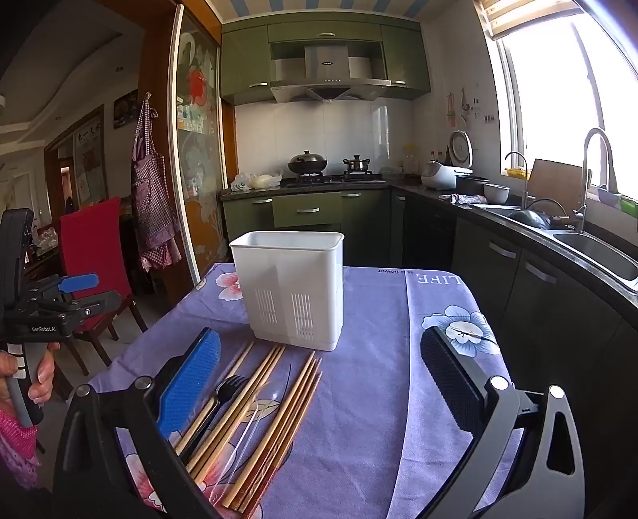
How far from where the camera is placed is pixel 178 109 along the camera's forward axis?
1.023m

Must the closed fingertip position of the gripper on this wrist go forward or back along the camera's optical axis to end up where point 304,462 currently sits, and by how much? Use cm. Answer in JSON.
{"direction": "forward", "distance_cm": 5.2}

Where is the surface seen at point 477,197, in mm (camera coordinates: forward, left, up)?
(951, -755, 314)

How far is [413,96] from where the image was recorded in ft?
5.716

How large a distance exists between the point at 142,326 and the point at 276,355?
54.85 inches

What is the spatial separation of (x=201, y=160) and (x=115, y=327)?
4.888 feet

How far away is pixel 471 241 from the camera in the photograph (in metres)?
0.802

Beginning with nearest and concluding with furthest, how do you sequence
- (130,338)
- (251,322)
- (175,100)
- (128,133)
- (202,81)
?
(251,322) < (175,100) < (202,81) < (130,338) < (128,133)

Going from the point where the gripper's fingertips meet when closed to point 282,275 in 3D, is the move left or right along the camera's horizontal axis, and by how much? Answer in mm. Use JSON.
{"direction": "left", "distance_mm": 43}

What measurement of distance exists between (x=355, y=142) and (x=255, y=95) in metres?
1.008

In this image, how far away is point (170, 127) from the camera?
3.110 ft

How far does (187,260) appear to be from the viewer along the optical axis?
1.239 m

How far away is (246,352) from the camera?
336mm

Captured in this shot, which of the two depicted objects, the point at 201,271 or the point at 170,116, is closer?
the point at 170,116

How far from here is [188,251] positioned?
1215 mm

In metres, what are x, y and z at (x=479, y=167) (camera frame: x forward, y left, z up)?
(1.301, -1.101, 0.652)

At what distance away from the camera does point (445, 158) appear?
5.374 feet

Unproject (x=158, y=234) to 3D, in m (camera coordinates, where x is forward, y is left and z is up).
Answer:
(1.134, 0.864, 0.156)

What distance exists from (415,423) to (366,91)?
7.104ft

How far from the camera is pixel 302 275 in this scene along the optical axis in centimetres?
28.7

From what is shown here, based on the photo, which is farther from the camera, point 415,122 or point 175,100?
point 415,122

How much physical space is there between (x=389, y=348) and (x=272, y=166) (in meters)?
2.112

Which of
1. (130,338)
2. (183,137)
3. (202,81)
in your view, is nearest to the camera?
(183,137)

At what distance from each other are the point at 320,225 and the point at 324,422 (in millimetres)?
1606

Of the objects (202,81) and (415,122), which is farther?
(415,122)

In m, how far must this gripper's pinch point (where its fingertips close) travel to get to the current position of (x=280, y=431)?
0.170

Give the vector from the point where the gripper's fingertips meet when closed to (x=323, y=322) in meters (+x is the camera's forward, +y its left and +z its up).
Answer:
(0.180, -0.007, -0.039)
